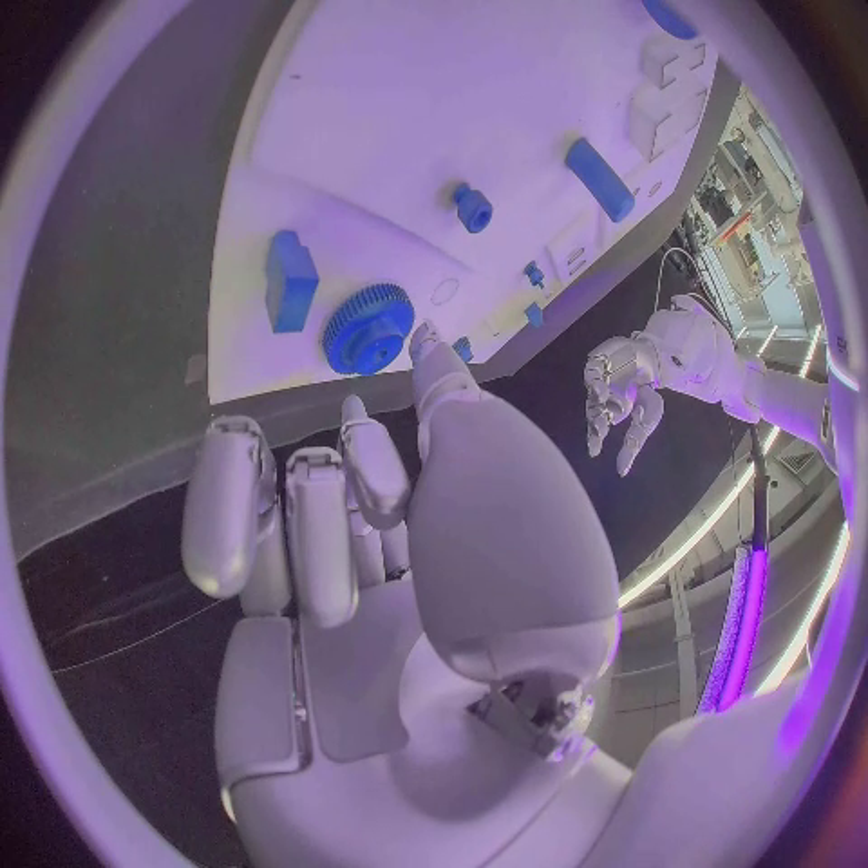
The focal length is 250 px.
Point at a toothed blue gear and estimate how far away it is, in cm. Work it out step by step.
Position in the image: (371, 326)
Endpoints: (333, 366), (405, 293)
Size in pixels = √((405 - 333)² + (366 - 293)²) = 103 px
Real size ≈ 5.6 cm
Distance = focal length × real size / size in pixels = 250 × 5.6 / 103 = 13.6 cm
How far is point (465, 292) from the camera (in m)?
0.20
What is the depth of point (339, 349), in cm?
13.3
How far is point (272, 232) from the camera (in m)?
0.06
